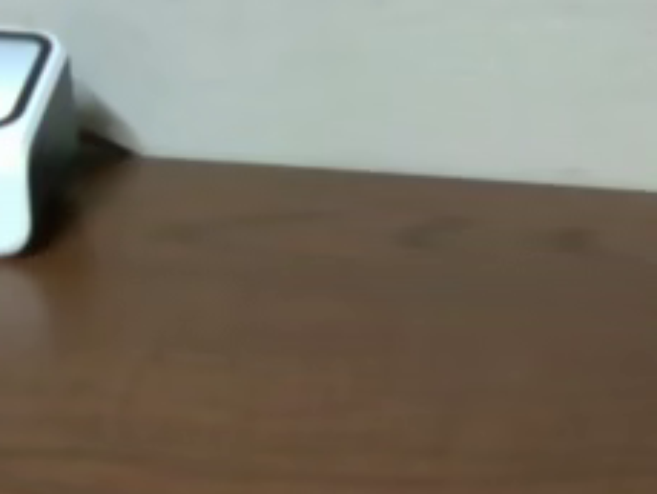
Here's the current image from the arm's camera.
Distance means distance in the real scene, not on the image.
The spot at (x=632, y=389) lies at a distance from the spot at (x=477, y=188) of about 22.0 cm.
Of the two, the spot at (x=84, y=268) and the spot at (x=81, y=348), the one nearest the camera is the spot at (x=81, y=348).
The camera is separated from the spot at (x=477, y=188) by 58.6 cm.
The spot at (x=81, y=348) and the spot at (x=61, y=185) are 15.6 cm apart.
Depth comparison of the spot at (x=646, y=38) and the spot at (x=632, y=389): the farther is the spot at (x=646, y=38).
